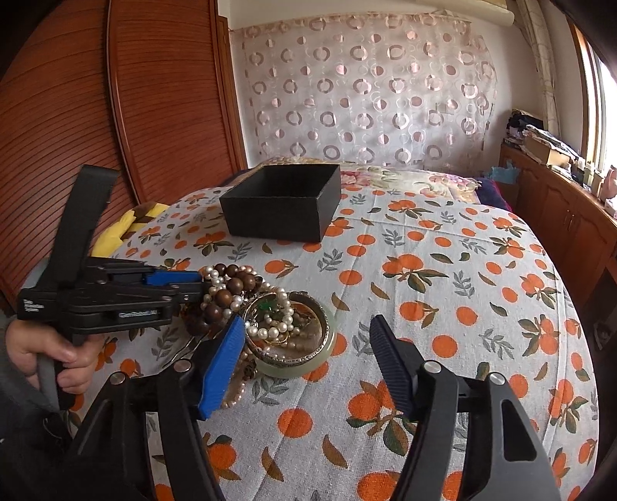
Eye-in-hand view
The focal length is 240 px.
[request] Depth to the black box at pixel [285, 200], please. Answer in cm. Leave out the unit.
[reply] 24.7
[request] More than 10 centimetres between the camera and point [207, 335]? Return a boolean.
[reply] True
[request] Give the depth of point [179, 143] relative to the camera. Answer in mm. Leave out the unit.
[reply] 915
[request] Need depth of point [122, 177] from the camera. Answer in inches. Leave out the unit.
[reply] 27.4
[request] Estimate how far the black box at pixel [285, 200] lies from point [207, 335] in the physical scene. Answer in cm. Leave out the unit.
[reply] 15.5
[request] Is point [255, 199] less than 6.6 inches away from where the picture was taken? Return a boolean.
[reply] False
